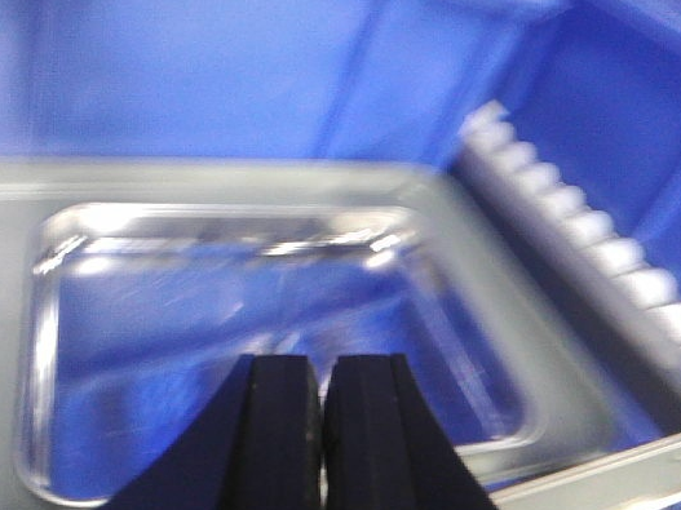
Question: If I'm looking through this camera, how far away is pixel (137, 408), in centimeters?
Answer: It's 30.3 centimeters away.

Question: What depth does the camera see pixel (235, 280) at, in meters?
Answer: Estimated at 0.380 meters.

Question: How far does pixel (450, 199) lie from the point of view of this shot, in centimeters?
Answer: Maybe 49.3 centimeters.

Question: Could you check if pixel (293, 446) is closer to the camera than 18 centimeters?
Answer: yes

